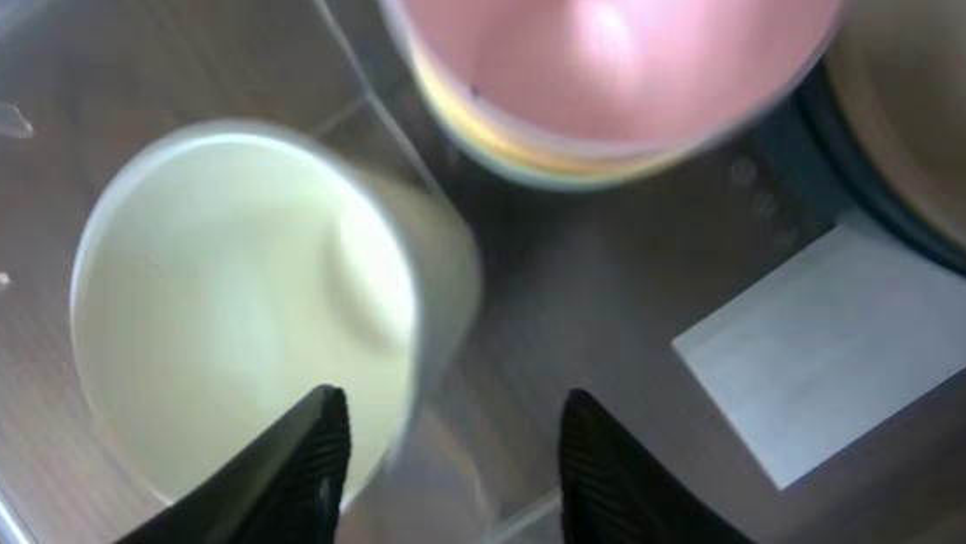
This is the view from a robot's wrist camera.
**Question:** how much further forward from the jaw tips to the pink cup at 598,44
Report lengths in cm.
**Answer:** roughly 13.9 cm

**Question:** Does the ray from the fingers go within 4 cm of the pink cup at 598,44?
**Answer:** no

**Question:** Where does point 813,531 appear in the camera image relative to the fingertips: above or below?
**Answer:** below

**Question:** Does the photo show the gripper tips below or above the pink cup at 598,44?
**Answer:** below

